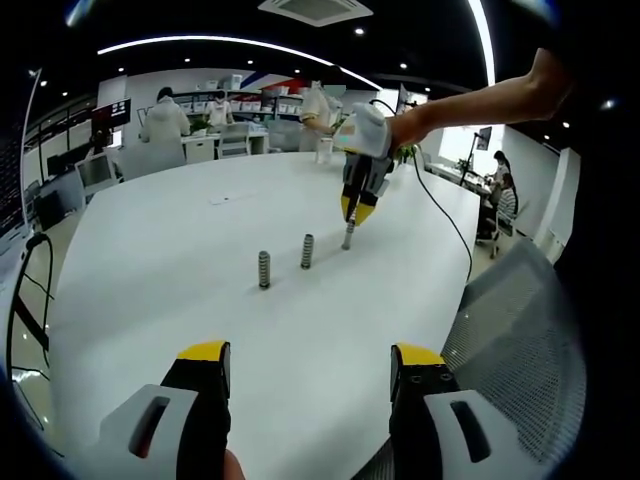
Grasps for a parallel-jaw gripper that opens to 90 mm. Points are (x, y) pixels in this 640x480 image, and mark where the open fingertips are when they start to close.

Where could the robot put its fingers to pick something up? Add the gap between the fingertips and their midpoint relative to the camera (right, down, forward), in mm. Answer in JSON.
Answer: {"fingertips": [[296, 253], [317, 253]], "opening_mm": 34, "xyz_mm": [-11, 7, 326]}

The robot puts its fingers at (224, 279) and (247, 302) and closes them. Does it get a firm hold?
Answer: No

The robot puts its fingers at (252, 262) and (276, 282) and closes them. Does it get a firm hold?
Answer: Yes

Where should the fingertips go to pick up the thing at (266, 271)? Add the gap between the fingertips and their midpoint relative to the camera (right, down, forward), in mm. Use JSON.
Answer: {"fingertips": [[254, 268], [275, 275]], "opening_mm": 32, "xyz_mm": [-67, 31, 278]}

